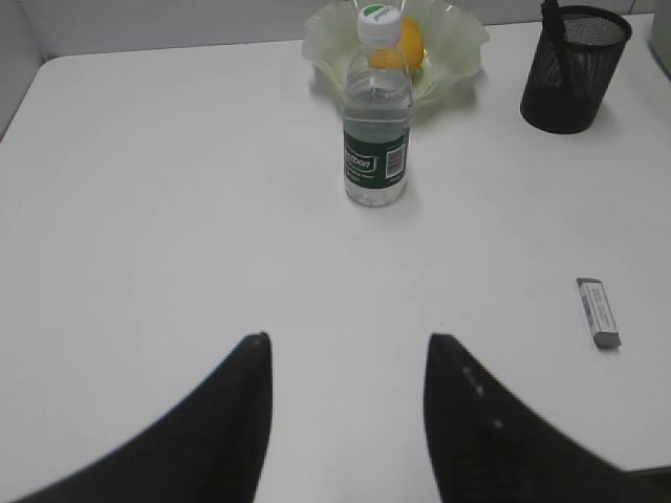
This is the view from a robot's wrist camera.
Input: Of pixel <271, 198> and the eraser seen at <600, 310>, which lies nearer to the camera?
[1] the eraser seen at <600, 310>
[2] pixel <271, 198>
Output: 1
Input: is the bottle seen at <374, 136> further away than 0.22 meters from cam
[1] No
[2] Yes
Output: 2
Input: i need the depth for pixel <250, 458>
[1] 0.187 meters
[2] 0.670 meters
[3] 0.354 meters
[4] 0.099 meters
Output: 4
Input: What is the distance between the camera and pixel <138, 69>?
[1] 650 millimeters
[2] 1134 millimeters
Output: 1
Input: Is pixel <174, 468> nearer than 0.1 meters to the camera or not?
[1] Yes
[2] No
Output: 1
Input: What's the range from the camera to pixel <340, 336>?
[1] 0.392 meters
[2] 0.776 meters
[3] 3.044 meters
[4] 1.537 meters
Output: 1
